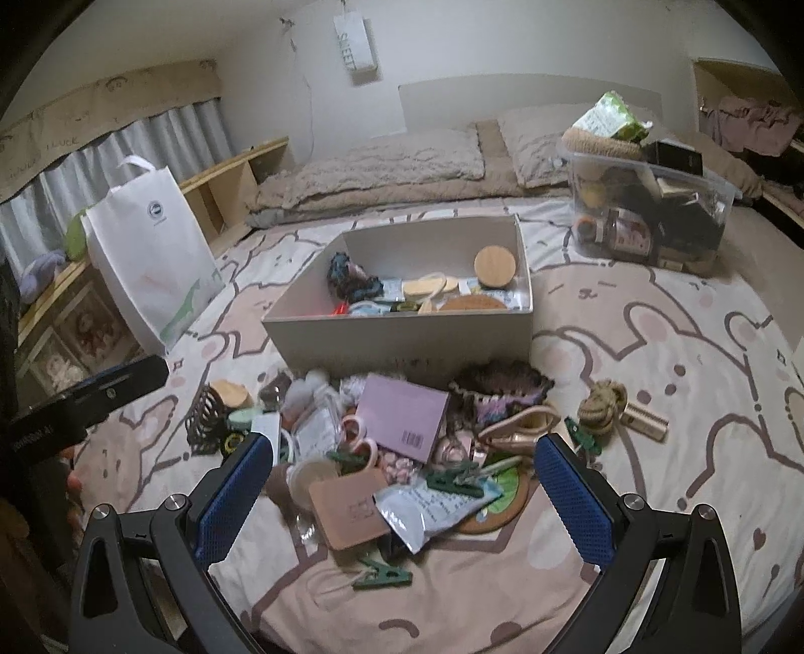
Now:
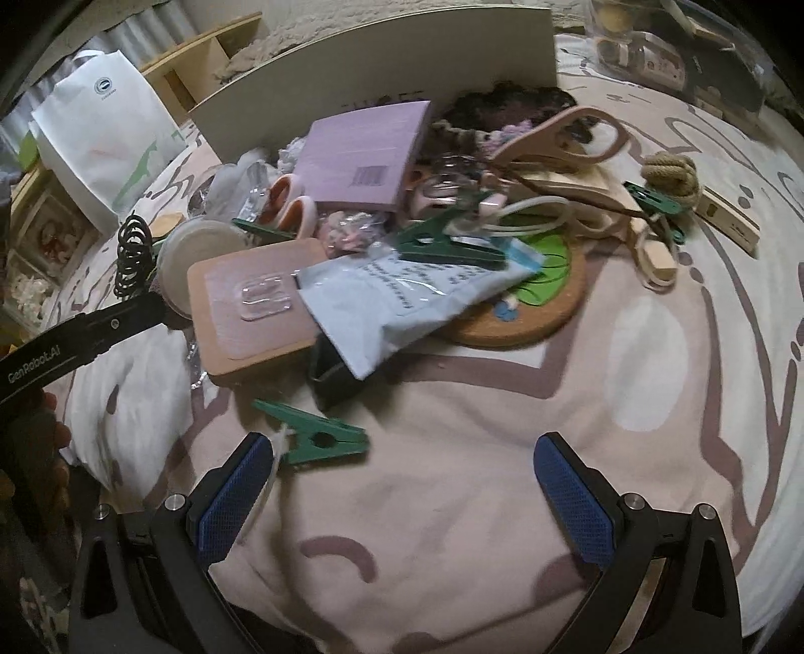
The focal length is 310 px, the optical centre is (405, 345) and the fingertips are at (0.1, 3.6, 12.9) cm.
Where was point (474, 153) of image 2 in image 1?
[472, 417]
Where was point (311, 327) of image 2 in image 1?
[385, 525]
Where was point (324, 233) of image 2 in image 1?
[383, 464]
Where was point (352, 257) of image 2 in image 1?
[401, 484]
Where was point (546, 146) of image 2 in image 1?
[512, 428]
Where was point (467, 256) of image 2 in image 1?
[463, 492]
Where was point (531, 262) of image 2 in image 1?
[496, 491]
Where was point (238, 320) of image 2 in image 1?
[344, 521]
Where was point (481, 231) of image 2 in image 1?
[471, 475]
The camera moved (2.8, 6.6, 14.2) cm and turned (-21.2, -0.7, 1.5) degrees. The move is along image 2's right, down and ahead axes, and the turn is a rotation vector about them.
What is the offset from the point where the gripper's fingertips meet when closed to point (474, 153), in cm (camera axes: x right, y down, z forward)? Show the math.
Match in image 1: (472, 417)
Lens distortion: too large to triangulate
Depth by eye ≈ 15.9 cm
Right of the camera ≈ 4.2 cm
Down from the camera ≈ -11.7 cm
Offset = (right, down, depth) - fingertips = (4.2, -11.7, 15.9) - (0.1, 3.6, 12.9) = (4.1, -15.3, 3.0) cm
Between the fingers? no
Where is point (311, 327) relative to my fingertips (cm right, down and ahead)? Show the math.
Match in image 1: (385, 525)
Lens distortion: large, but it mostly cancels out here
Corrected for the turn = (385, 525) rotated by (21.2, 0.7, -1.5) degrees = (394, 394)
Parallax in x = 394 - 311 = 83 px
Pixels from centre = 394 - 405 = -11 px
Depth = (focal length * move right - pixels from centre * move ahead) / parallax = (310 * 2.8 - (-11) * 14.2) / 83 = (868 - (-156.2)) / 83 = 1024.2 / 83 = 12.3 cm
Right of the camera = (x - centre x) * depth / focal length = (311 - 405) * 12.3 / 310 = -3.7 cm
Down from the camera = (y - centre y) * depth / focal length = (327 - 345) * 12.3 / 310 = -0.7 cm
Offset = (right, down, depth) - fingertips = (-3.7, -0.7, 12.3) - (0.1, 3.6, 12.9) = (-3.8, -4.3, -0.6) cm
Between the fingers? no
